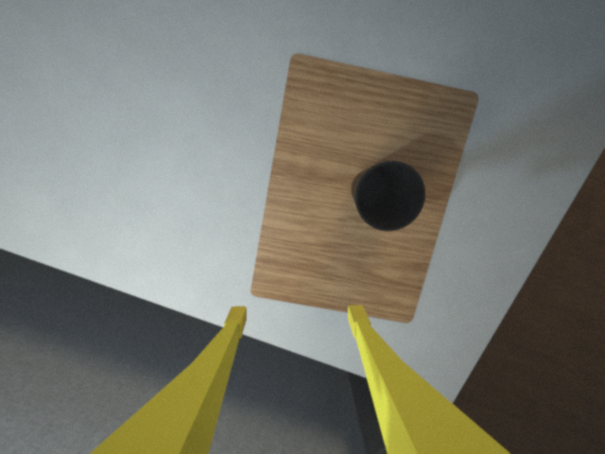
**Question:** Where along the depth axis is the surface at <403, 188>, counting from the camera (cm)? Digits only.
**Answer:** 38.1

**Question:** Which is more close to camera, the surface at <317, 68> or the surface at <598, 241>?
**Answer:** surface at <317, 68>

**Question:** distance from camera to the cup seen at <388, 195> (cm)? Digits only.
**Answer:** 42.1

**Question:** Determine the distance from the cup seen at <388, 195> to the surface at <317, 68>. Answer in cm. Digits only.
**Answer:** 19.1

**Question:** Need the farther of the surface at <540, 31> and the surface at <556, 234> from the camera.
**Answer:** surface at <556, 234>

